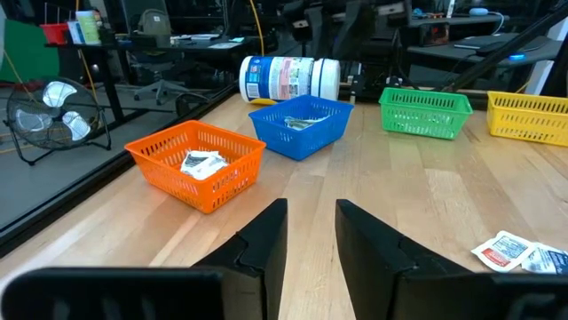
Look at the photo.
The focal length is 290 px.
Operator: How far in front of the tool tip does the packets sit along the gripper's pointing direction, ignoring sideways offset in inches?
Robot: 5 inches
Operator: Measure the sideways offset of the packets from the jaws. Give it in inches.
Robot: 8 inches right
